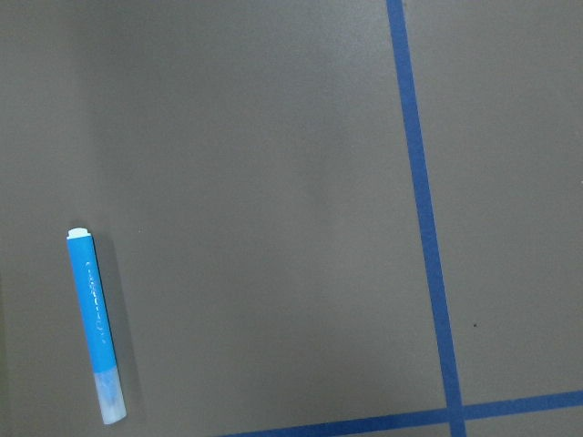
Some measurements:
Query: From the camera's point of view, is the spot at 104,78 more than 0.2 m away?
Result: yes
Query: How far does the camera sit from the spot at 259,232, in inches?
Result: 11.3 in
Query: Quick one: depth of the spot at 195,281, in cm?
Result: 29.0 cm
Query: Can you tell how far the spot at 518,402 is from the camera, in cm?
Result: 27.9 cm
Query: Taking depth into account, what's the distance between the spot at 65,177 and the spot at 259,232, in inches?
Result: 5.6 in
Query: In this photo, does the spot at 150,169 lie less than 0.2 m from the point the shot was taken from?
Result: no
